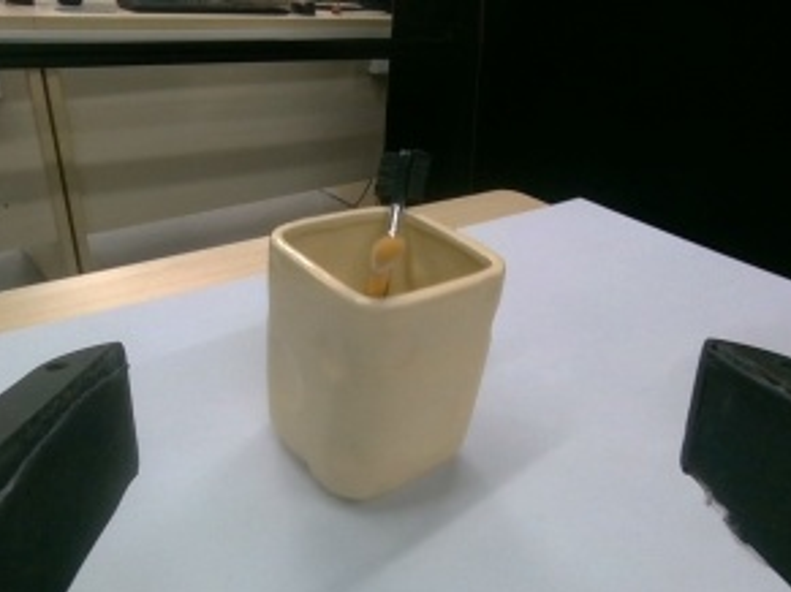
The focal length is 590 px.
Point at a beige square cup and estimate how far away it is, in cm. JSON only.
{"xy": [373, 359], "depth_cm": 22.2}
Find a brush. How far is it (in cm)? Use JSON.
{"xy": [400, 175], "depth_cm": 28.4}
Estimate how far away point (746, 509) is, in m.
0.080
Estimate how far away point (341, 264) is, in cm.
29.0
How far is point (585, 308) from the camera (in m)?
0.448
